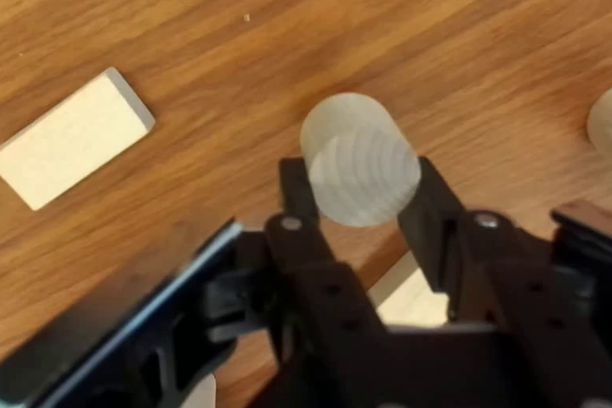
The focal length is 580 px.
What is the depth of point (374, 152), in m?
0.156
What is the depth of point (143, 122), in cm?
22.4
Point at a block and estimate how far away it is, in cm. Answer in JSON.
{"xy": [99, 121], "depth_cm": 22.2}
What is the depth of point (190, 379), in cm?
11.5
